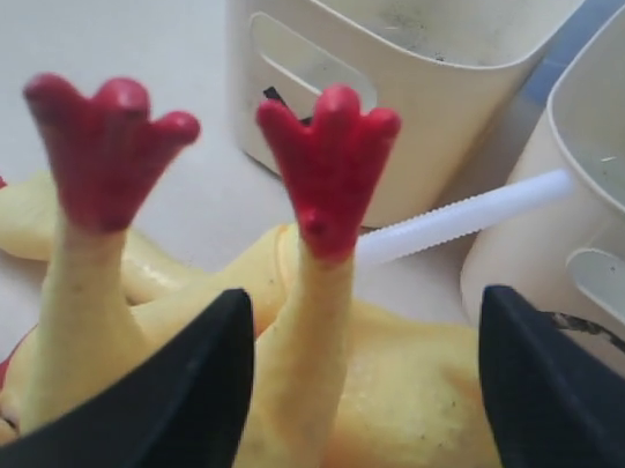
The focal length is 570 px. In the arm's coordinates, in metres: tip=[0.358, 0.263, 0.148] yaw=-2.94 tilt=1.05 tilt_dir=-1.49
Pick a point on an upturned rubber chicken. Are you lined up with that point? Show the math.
Upturned rubber chicken: pixel (399, 396)
Where the gripper would land if lowered vertically: (327, 394)
Error right in the picture ≈ 0.035 m
Error up in the picture ≈ 0.018 m
Picture right, in the arm's axes = (cos(yaw), sin(yaw)) = (cos(-2.94), sin(-2.94)) = (-0.980, -0.200)
Picture up, in the arm's axes = (-sin(yaw), cos(yaw)) = (0.200, -0.980)
Move = error right · picture right + error up · picture up = 0.035 · (-0.980, -0.200) + 0.018 · (0.200, -0.980) = (-0.031, -0.025) m
New position = tip + move = (0.358, 0.263) + (-0.031, -0.025) = (0.327, 0.238) m
Distance to move = √((-0.031)² + (-0.025)²) = 0.040 m
Lined up (within 0.02 m)? 0.040 ≥ 0.02, so no
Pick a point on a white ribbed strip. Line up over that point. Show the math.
White ribbed strip: pixel (463, 218)
Where the gripper would land if lowered vertically: (327, 394)
Error right in the picture ≈ 0.049 m
Error up in the picture ≈ 0.068 m
Picture right, in the arm's axes = (cos(yaw), sin(yaw)) = (cos(-2.94), sin(-2.94)) = (-0.980, -0.200)
Picture up, in the arm's axes = (-sin(yaw), cos(yaw)) = (0.200, -0.980)
Move = error right · picture right + error up · picture up = 0.049 · (-0.980, -0.200) + 0.068 · (0.200, -0.980) = (-0.034, -0.076) m
New position = tip + move = (0.358, 0.263) + (-0.034, -0.076) = (0.324, 0.187) m
Distance to move = √((-0.034)² + (-0.076)²) = 0.083 m
Lined up before the move (within 0.02 m)? 0.083 ≥ 0.02, so no
